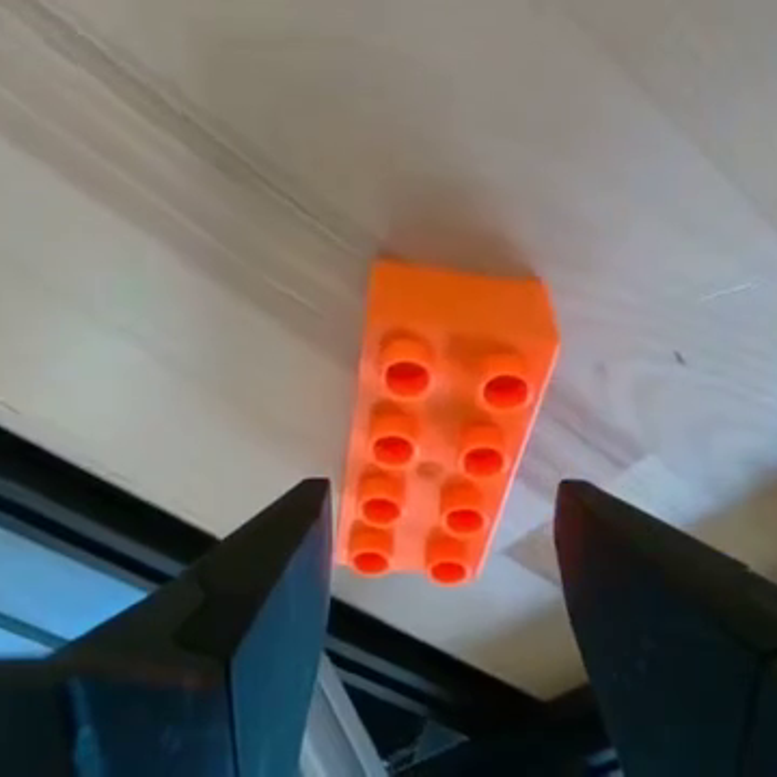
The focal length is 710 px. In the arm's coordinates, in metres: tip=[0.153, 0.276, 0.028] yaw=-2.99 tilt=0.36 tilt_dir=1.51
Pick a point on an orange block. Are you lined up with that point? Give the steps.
Orange block: at (458, 352)
Going straight down, the gripper lands at: (459, 396)
Gap right in the picture ~ -0.001 m
Gap up in the picture ~ 0.008 m
Picture right, in the arm's axes = (cos(yaw), sin(yaw)) = (cos(-2.99), sin(-2.99)) = (-0.989, -0.151)
Picture up, in the arm's axes = (-sin(yaw), cos(yaw)) = (0.151, -0.989)
Move = gap right * picture right + gap up * picture up = -0.001 * (-0.989, -0.151) + 0.008 * (0.151, -0.989) = (0.002, -0.008) m
Target = tip + move = (0.153, 0.276) + (0.002, -0.008) = (0.155, 0.268) m
Length of the move = sqrt(0.002**2 + (-0.008)**2) = 0.008 m
Lined up (within 0.02 m)? 0.008 < 0.02, so yes
